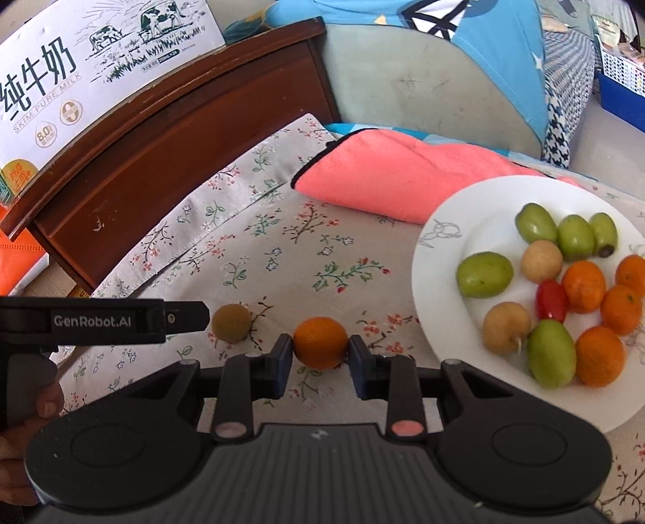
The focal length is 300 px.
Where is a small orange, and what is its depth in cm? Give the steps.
Pixel: (321, 343)
Endpoints: (320, 317), (320, 370)
Size in pixels = 370 - 317 = 53 px
Real size ≈ 2.6 cm
Depth = focal length · real size / size in pixels = 300 · 2.6 / 53 = 14.7 cm
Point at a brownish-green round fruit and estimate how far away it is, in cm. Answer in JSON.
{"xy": [231, 323], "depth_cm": 20.1}
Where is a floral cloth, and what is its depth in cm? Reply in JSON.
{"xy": [282, 250], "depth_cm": 26.2}
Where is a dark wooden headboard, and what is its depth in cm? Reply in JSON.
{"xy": [182, 133], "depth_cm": 30.5}
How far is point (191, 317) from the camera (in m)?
0.158
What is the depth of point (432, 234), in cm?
19.8
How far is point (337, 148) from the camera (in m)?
0.284
